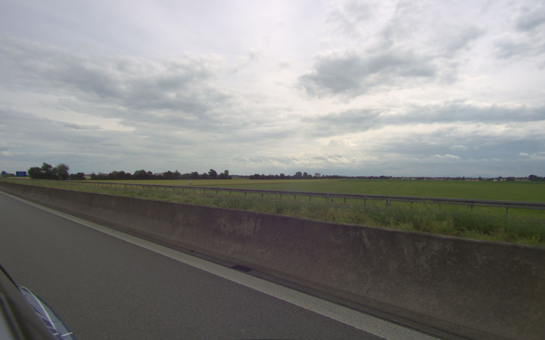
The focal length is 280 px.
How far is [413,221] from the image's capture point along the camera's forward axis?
384cm

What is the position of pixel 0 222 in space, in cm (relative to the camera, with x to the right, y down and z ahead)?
(-860, 166, 908)

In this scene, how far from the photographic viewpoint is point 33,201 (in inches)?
635

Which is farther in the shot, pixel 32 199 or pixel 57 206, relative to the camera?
pixel 32 199

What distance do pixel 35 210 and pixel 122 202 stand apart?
6950 mm

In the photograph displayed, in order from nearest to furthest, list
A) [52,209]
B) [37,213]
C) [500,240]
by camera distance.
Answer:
[500,240], [37,213], [52,209]

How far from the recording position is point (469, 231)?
3099 millimetres

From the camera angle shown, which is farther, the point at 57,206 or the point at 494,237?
the point at 57,206

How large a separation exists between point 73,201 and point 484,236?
13.2m

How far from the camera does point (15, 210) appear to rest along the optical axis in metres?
12.3

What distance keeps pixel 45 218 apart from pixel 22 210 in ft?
13.1

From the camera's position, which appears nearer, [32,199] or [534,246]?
[534,246]

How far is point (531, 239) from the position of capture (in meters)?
2.78

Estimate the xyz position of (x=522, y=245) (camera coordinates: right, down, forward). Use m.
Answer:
(2.23, 0.65, 2.49)

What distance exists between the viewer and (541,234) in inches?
117

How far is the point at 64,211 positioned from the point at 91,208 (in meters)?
2.82

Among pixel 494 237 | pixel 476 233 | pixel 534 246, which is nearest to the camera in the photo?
pixel 534 246

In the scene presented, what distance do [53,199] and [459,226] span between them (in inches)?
650

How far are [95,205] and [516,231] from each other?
428 inches

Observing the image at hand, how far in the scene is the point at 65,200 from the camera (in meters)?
12.3

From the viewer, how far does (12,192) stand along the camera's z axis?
74.9ft

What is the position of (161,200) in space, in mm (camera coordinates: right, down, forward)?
(-2998, 851, 7967)

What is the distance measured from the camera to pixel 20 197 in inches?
769
